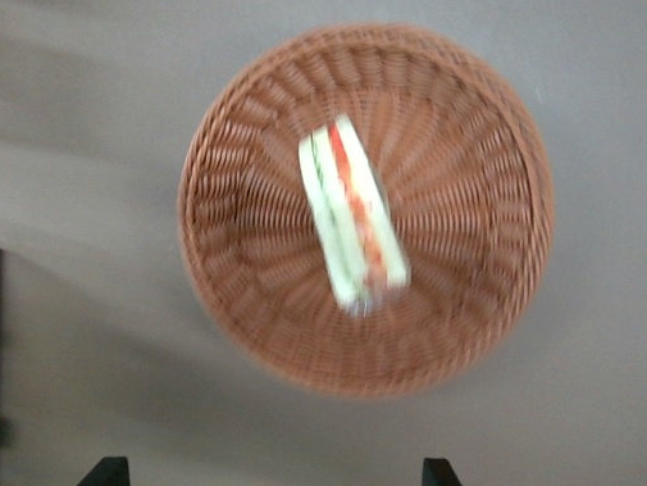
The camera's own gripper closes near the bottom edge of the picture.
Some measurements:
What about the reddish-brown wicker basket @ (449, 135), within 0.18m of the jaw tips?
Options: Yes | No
No

